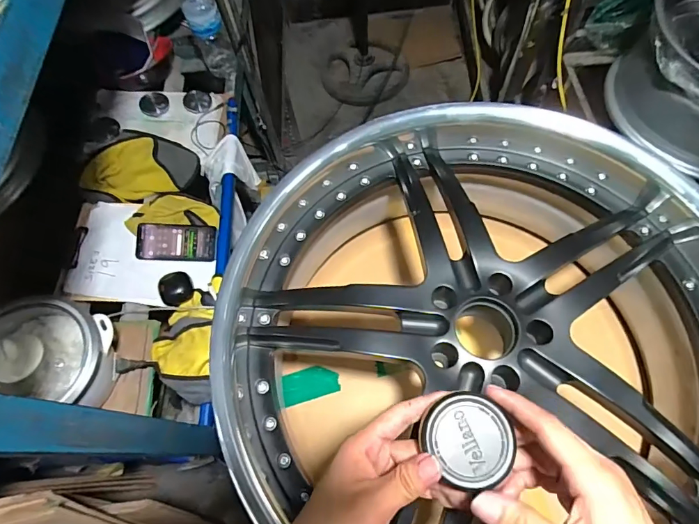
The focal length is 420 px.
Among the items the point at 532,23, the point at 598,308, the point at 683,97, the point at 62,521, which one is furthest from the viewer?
the point at 532,23

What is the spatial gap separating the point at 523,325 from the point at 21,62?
56.1 centimetres

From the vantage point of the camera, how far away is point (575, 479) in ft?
0.875

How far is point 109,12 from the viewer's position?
3.772 ft

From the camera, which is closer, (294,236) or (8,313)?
(294,236)

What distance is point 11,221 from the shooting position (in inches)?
40.89

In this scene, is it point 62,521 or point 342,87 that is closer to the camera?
point 62,521

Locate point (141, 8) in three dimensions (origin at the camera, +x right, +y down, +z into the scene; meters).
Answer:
(-0.593, -0.724, 1.206)

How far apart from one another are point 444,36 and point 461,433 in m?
2.334

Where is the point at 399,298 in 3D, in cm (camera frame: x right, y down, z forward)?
(6.0, 4.4, 50.3)

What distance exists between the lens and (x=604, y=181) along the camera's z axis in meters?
0.582

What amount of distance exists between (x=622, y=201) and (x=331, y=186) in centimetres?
39.5

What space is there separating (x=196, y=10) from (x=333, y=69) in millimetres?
1248

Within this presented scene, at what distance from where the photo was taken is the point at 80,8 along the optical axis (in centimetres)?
109.7

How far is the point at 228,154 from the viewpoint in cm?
100.2

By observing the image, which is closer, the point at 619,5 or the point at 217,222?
the point at 217,222

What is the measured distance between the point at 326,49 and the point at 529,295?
89.94 inches

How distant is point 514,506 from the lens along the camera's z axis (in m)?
0.271

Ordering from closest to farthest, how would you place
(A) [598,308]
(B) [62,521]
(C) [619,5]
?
(B) [62,521]
(A) [598,308]
(C) [619,5]

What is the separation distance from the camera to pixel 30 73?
395 mm

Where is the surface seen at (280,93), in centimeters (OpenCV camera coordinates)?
(-31.7, -76.9, 193.2)

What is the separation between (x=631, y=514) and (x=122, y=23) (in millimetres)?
1474

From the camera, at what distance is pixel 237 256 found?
0.485m
